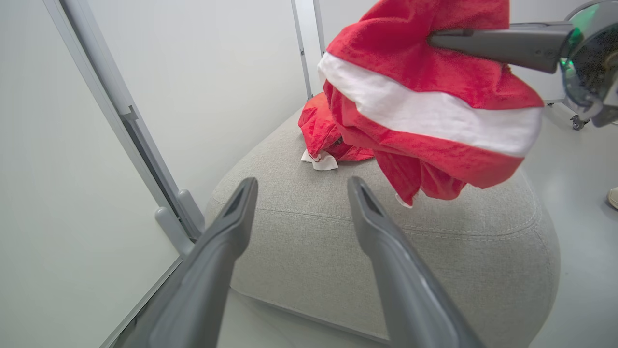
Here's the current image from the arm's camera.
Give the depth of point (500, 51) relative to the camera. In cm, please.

14.7 cm or so.

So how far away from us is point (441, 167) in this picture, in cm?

The depth is 16.1 cm.

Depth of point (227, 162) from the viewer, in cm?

Roughly 85.8 cm.

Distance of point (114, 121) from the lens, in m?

The camera is 0.518 m from point (114, 121).

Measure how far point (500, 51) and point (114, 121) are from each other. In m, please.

Roughly 0.676 m in a straight line.

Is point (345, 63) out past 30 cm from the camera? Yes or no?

No

